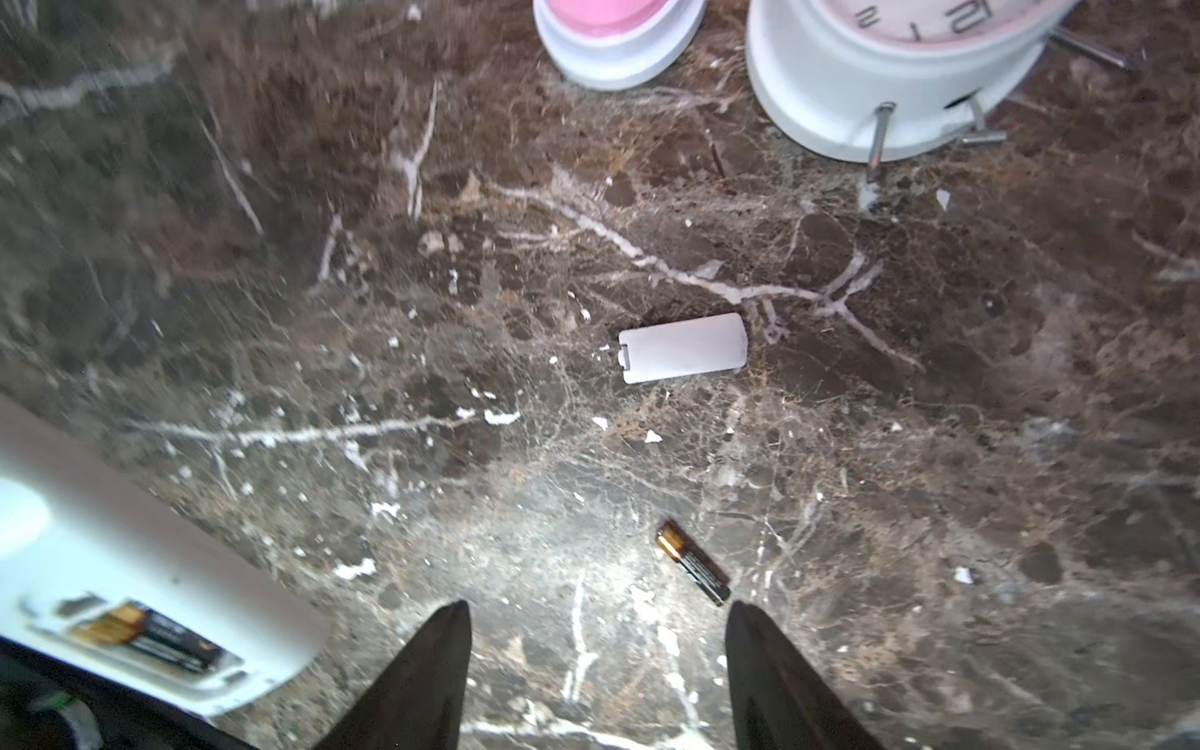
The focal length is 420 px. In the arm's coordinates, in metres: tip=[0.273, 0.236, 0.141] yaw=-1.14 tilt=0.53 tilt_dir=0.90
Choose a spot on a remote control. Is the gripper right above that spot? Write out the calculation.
Remote control: pixel (130, 552)
Where the gripper would land: (653, 492)
Gap right in the picture ≈ -0.129 m
Gap up in the picture ≈ 0.009 m (as if seen from straight overhead; perspective puts the point's pixel below the landing spot)
Picture right, in the arm's axes = (cos(yaw), sin(yaw)) = (cos(-1.14), sin(-1.14)) = (0.418, -0.909)
Picture up, in the arm's axes = (-sin(yaw), cos(yaw)) = (0.909, 0.418)
Move = gap right × picture right + gap up × picture up = -0.129 × (0.418, -0.909) + 0.009 × (0.909, 0.418) = (-0.046, 0.121) m
Target = tip + move = (0.273, 0.236) + (-0.046, 0.121) = (0.227, 0.357) m
Length of the move = √((-0.046)² + 0.121²) = 0.129 m
Lined up (within 0.02 m)? 0.129 ≥ 0.02, so no
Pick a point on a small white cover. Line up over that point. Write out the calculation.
Small white cover: pixel (684, 348)
Where the gripper would land: (653, 492)
Gap right in the picture ≈ 0.016 m
Gap up in the picture ≈ 0.069 m
Picture right, in the arm's axes = (cos(yaw), sin(yaw)) = (cos(-1.14), sin(-1.14)) = (0.418, -0.909)
Picture up, in the arm's axes = (-sin(yaw), cos(yaw)) = (0.909, 0.418)
Move = gap right × picture right + gap up × picture up = 0.016 × (0.418, -0.909) + 0.069 × (0.909, 0.418) = (0.069, 0.014) m
Target = tip + move = (0.273, 0.236) + (0.069, 0.014) = (0.342, 0.250) m
Length of the move = √(0.069² + 0.014²) = 0.070 m
Lined up to begin with (within 0.02 m)? 0.070 ≥ 0.02, so no
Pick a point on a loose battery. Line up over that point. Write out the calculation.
Loose battery: pixel (694, 562)
Where the gripper would land: (653, 492)
Gap right in the picture ≈ 0.020 m
Gap up in the picture ≈ -0.030 m
Picture right, in the arm's axes = (cos(yaw), sin(yaw)) = (cos(-1.14), sin(-1.14)) = (0.418, -0.909)
Picture up, in the arm's axes = (-sin(yaw), cos(yaw)) = (0.909, 0.418)
Move = gap right × picture right + gap up × picture up = 0.020 × (0.418, -0.909) + (-0.030) × (0.909, 0.418) = (-0.019, -0.031) m
Target = tip + move = (0.273, 0.236) + (-0.019, -0.031) = (0.254, 0.205) m
Length of the move = √((-0.019)² + (-0.031)²) = 0.036 m
Lined up to begin with (within 0.02 m)? 0.036 ≥ 0.02, so no
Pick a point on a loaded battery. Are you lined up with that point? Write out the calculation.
Loaded battery: pixel (146, 634)
Where the gripper would land: (653, 492)
Gap right in the picture ≈ -0.145 m
Gap up in the picture ≈ -0.021 m
Picture right, in the arm's axes = (cos(yaw), sin(yaw)) = (cos(-1.14), sin(-1.14)) = (0.418, -0.909)
Picture up, in the arm's axes = (-sin(yaw), cos(yaw)) = (0.909, 0.418)
Move = gap right × picture right + gap up × picture up = -0.145 × (0.418, -0.909) + (-0.021) × (0.909, 0.418) = (-0.080, 0.123) m
Target = tip + move = (0.273, 0.236) + (-0.080, 0.123) = (0.193, 0.359) m
Length of the move = √((-0.080)² + 0.123²) = 0.147 m
Lined up (within 0.02 m)? 0.147 ≥ 0.02, so no
